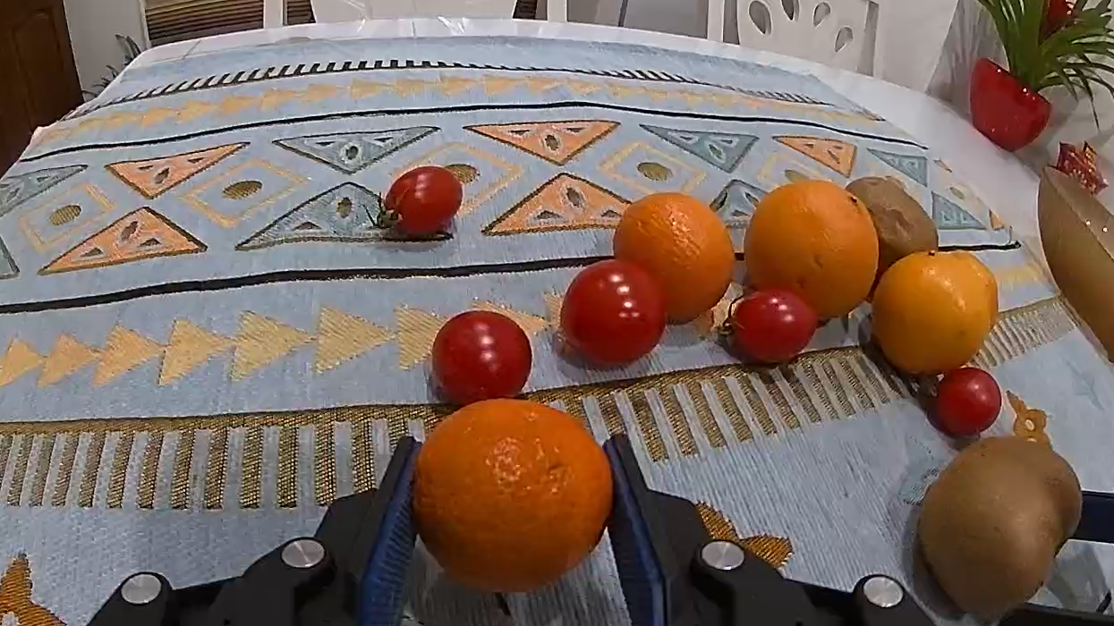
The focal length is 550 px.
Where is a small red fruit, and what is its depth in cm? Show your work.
Position in the image: (481, 358)
Endpoints: (432, 363), (530, 347)
Size in pixels = √((530 - 432)² + (363 - 347)²) = 99 px
Real size ≈ 2.8 cm
Depth = focal length · real size / size in pixels = 550 · 2.8 / 99 = 15.6 cm
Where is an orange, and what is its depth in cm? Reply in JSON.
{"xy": [511, 478], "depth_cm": 9.2}
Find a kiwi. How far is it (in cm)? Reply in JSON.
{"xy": [904, 228], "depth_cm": 20.3}
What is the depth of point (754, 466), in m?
0.16
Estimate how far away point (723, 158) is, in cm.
29.4
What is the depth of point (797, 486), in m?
0.15
